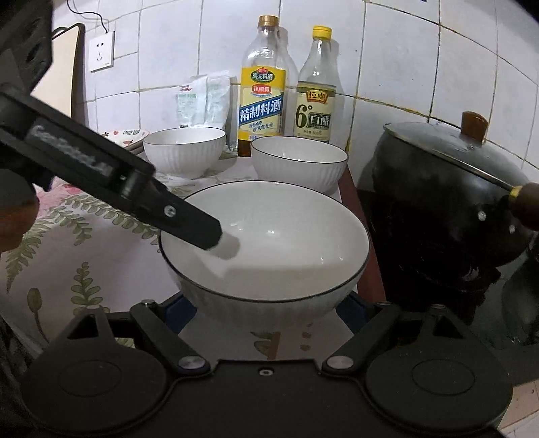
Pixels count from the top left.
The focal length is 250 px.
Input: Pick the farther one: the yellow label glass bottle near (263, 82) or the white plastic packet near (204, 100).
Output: the white plastic packet
